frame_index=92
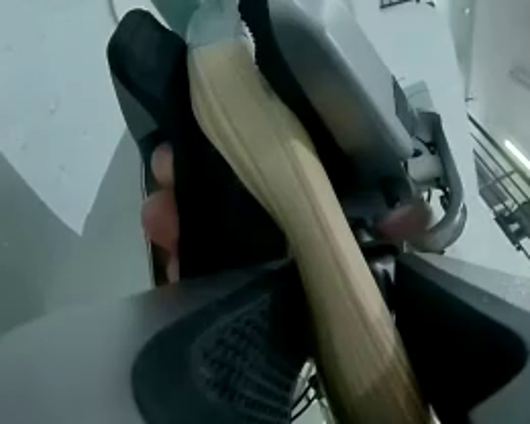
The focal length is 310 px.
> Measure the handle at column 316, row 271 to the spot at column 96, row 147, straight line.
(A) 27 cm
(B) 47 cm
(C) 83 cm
B
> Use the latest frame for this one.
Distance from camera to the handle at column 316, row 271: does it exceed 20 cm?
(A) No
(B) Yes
A
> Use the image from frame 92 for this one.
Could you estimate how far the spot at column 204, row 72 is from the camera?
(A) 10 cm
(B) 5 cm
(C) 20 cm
A
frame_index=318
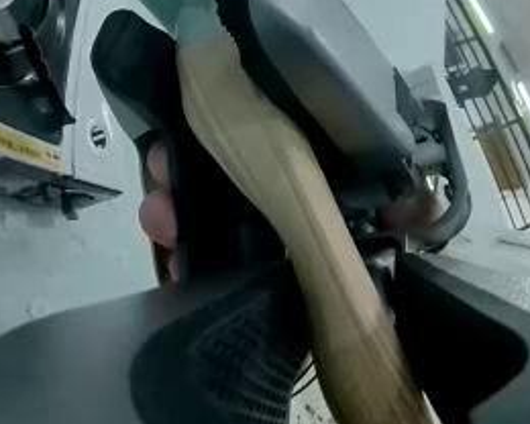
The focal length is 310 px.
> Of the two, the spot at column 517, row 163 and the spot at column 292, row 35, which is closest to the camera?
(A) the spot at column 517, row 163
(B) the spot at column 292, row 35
B
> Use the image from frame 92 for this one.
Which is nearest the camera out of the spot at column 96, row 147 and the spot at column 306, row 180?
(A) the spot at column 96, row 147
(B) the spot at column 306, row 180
B
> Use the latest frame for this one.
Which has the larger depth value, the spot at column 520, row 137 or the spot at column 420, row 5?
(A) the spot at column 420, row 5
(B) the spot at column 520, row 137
B
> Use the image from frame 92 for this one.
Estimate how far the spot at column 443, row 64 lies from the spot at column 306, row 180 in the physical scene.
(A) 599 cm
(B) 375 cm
B
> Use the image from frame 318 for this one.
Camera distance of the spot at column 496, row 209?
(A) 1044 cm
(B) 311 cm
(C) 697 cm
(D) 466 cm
B
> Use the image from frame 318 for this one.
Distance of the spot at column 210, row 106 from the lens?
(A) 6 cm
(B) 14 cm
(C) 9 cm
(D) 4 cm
C
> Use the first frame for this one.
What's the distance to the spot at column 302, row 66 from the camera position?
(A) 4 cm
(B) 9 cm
B
